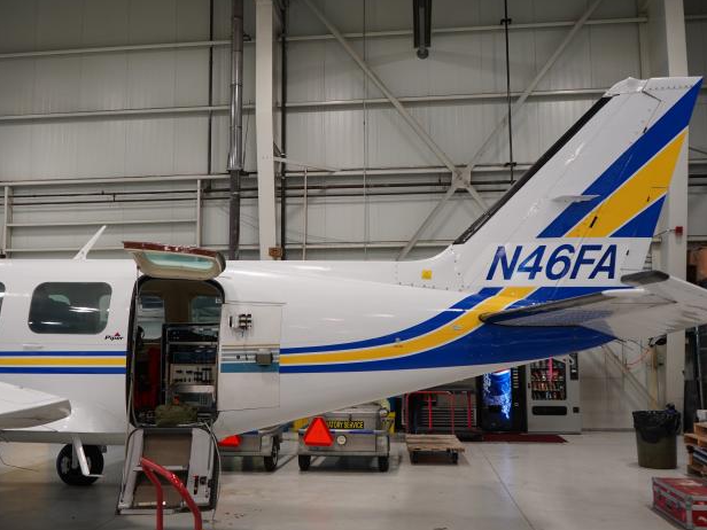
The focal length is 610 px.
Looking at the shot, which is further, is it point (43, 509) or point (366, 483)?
point (366, 483)

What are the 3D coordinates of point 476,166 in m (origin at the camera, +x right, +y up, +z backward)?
(3.13, 2.49, -15.61)

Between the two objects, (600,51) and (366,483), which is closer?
(366,483)

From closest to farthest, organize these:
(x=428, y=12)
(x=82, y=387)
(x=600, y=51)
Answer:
1. (x=82, y=387)
2. (x=428, y=12)
3. (x=600, y=51)

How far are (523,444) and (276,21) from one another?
11.9 m

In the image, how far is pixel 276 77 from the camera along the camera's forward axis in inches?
638

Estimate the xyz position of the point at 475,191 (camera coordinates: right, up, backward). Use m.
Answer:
(3.08, 1.87, -15.53)

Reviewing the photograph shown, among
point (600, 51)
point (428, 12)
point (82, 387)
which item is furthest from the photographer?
point (600, 51)

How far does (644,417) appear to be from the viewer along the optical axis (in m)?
10.1

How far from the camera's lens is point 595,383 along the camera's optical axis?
15.0 m

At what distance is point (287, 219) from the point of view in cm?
1593

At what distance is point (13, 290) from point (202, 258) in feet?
8.63

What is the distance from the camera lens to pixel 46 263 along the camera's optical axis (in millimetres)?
7001

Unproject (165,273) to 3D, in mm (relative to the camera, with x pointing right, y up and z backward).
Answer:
(-1851, -85, -5881)

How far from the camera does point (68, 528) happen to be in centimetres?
651

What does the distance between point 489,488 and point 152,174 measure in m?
12.1

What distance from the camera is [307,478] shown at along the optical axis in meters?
9.26

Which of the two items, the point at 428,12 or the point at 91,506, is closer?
the point at 91,506

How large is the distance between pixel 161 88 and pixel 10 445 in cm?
982

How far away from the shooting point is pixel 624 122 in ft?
22.1

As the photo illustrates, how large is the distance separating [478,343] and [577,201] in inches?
75.9

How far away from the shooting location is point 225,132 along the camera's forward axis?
16.1 meters

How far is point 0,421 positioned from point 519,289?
535 centimetres
